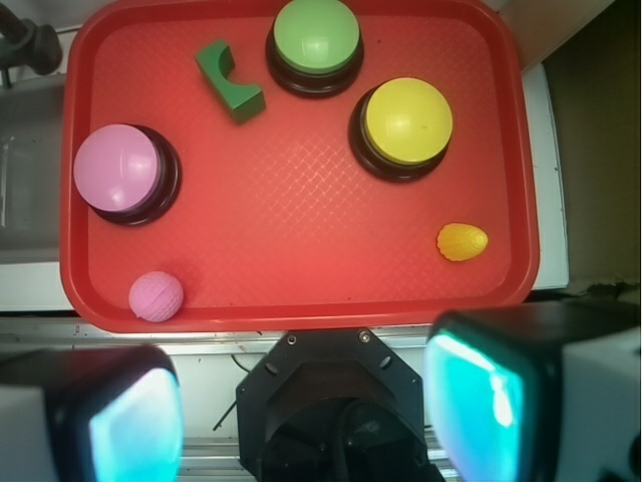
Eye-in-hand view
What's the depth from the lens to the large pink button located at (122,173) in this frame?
Estimated at 266 mm.
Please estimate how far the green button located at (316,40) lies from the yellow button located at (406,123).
approx 110 mm
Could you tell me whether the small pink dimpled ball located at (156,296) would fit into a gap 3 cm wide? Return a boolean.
False
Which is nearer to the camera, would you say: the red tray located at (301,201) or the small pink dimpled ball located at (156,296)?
It's the small pink dimpled ball.
